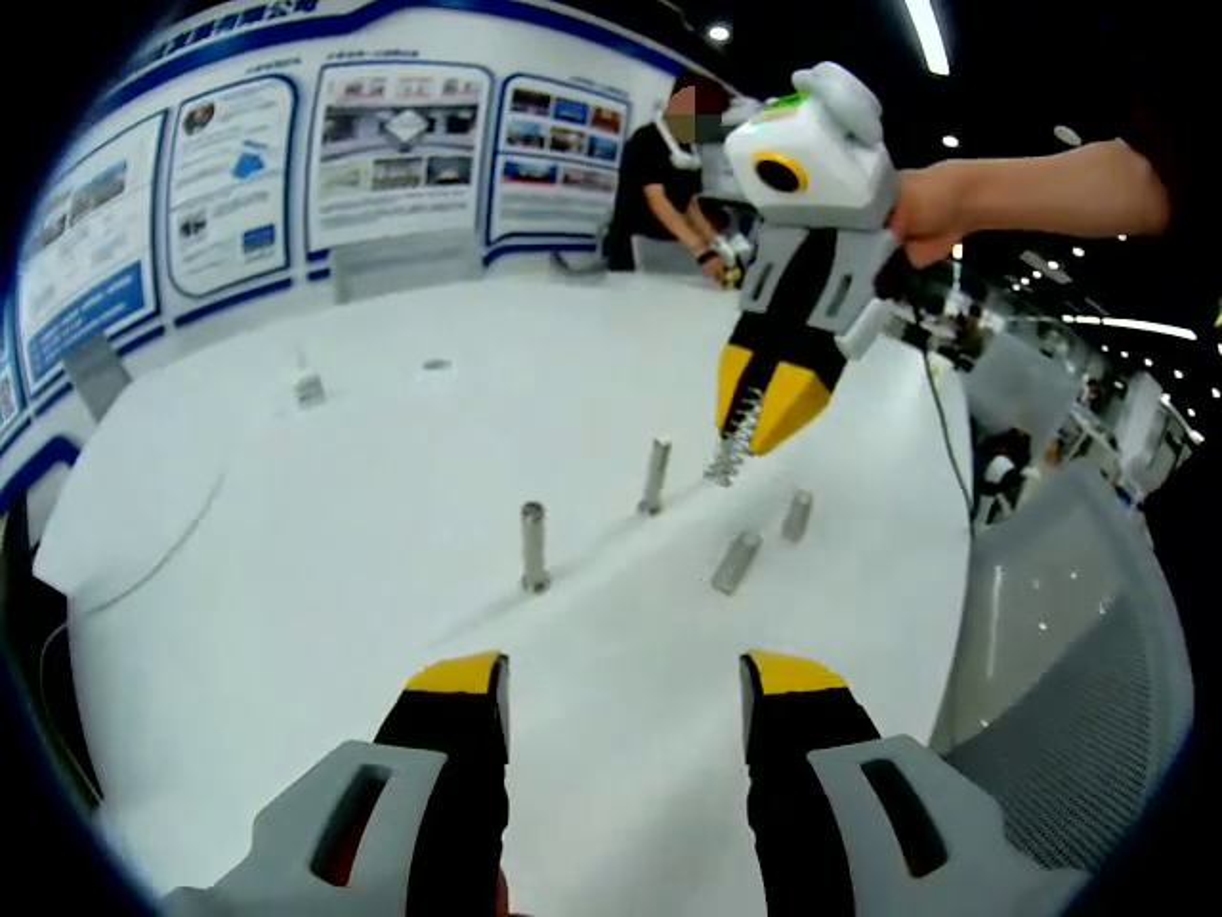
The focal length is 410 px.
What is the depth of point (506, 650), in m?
0.186
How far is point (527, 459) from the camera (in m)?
0.324
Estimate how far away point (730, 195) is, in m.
2.023
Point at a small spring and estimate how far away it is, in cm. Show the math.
Position in the image: (736, 444)
Opposite edges: (716, 482), (761, 393)
Size in the image = √((761 − 716)² + (482 − 393)²) = 100 px
True size ≈ 5.1 cm
Distance from the camera = focal length × true size ÷ size in the image = 410 × 5.1 ÷ 100 = 20.9 cm
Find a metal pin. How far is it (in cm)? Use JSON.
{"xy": [736, 562], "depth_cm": 24.6}
